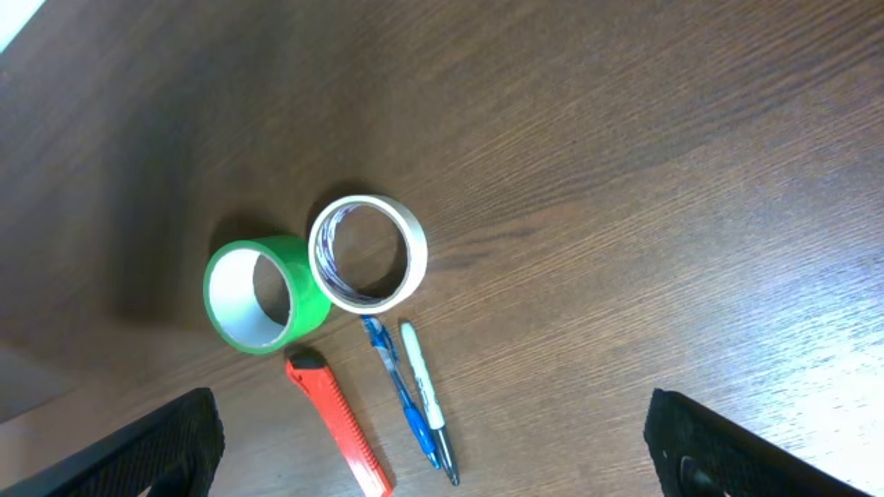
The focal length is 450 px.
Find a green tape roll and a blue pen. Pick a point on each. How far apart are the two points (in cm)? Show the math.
Green tape roll: at (243, 323), depth ≈ 37.6 cm
Blue pen: at (381, 343), depth ≈ 36.2 cm
Difference in the image plane ≈ 11.9 cm
Depth difference = 37.6 - 36.2 = 1.4 cm
Distance = √(difference in the image plane² + depth difference²) = √(11.9² + 1.4²) = 12.0 cm
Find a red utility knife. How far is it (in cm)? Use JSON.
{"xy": [308, 372], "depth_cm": 37.8}
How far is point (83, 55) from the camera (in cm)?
43.5
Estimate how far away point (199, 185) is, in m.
0.409
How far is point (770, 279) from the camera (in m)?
0.279
